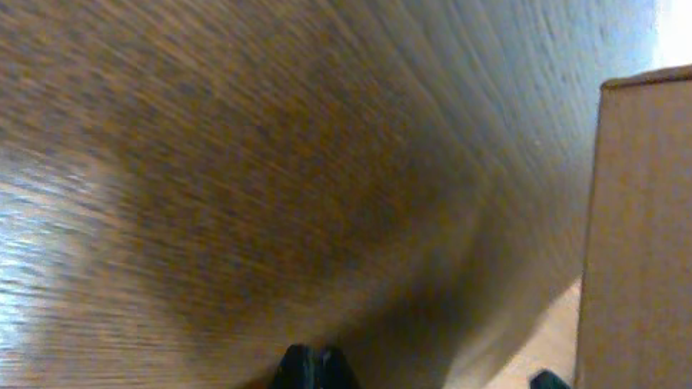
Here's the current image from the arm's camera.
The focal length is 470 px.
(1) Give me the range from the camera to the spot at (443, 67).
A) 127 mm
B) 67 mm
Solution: A
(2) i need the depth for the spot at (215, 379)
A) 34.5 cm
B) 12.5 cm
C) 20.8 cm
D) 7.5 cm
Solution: B
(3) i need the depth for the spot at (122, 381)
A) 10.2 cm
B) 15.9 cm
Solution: A
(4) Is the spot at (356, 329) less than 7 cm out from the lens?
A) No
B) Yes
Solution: A
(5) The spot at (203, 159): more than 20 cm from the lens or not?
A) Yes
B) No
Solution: B
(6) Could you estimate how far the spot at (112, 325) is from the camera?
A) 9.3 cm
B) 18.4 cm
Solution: A
